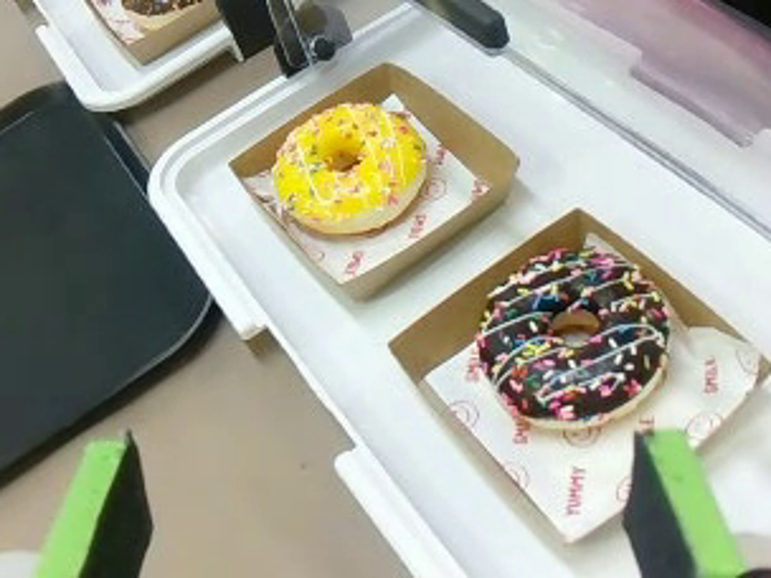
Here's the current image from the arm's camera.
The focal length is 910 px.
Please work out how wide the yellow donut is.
0.092 m
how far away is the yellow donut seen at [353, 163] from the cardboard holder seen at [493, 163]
0.087 m
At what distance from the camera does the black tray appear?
0.611 m
